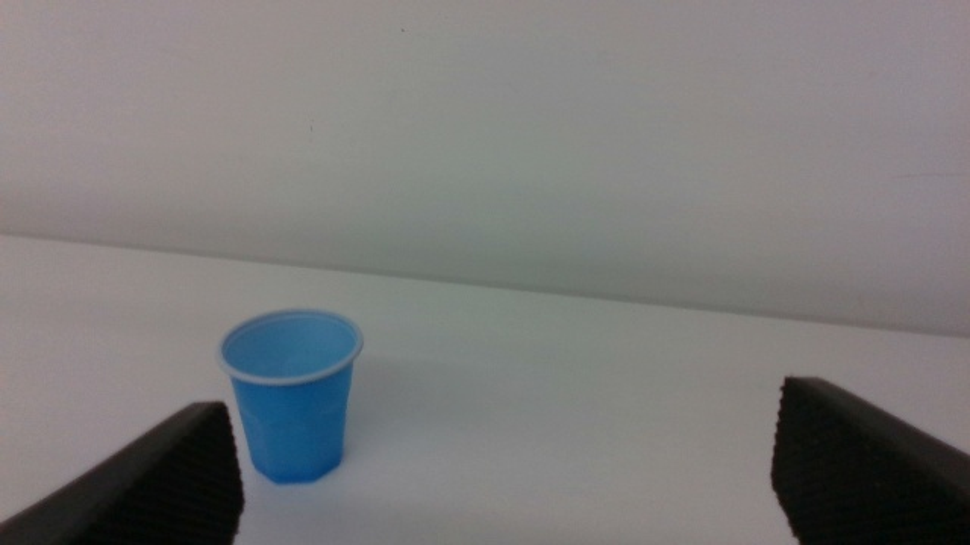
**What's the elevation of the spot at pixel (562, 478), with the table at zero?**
0 cm

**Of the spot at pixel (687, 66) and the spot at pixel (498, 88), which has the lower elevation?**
the spot at pixel (498, 88)

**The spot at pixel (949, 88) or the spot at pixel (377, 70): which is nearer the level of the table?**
the spot at pixel (377, 70)

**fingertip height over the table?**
18 cm

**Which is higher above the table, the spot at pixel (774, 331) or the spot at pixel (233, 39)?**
the spot at pixel (233, 39)

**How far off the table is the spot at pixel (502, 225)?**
4 cm

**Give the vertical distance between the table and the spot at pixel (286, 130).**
10 cm

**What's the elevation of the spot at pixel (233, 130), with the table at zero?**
9 cm

